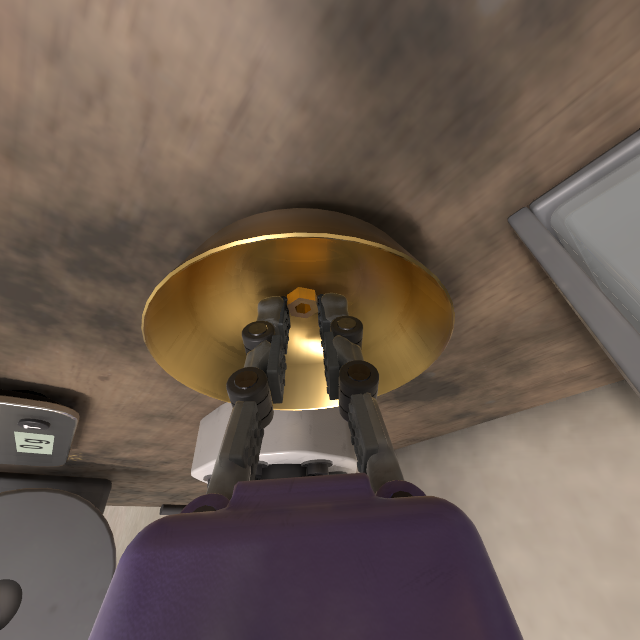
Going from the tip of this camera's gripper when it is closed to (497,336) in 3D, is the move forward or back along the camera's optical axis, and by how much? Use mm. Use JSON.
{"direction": "forward", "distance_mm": 62}

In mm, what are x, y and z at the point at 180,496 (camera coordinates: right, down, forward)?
(-278, 352, 591)

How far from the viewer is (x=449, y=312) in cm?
10.3

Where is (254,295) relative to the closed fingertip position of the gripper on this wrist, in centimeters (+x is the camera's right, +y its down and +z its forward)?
(-2.5, -1.6, 1.5)

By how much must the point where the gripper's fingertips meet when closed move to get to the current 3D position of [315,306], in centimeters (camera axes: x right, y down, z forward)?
(0.5, -1.0, 0.5)

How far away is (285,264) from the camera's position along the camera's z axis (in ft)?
0.428

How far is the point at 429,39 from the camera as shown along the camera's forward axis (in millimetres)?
77

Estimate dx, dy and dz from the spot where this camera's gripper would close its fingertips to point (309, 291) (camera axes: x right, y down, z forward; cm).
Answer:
(0.2, -1.6, 0.4)

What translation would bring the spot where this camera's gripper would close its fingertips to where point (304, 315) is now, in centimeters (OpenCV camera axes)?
(0.0, -0.6, 1.0)

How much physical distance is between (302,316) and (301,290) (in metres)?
0.014

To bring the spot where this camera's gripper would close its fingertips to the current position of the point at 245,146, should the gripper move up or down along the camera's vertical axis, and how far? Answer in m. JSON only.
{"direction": "up", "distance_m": 0.058}

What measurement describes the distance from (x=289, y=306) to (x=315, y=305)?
0.012 m

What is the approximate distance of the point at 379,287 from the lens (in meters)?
0.138

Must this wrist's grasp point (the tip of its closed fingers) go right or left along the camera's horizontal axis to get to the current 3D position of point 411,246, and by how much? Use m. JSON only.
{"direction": "right", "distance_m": 0.047}

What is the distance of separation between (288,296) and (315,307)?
0.013 meters

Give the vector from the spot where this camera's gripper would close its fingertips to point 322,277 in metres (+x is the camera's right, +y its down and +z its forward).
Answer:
(0.008, -0.023, 0.008)

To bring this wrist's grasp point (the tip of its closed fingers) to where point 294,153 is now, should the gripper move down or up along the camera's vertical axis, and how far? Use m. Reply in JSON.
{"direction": "up", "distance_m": 0.058}

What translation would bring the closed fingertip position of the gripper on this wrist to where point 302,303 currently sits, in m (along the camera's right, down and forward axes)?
(-0.001, -0.011, 0.012)

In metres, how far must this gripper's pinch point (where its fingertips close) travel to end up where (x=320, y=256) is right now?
0.032

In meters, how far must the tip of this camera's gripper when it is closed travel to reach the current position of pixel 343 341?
0.027
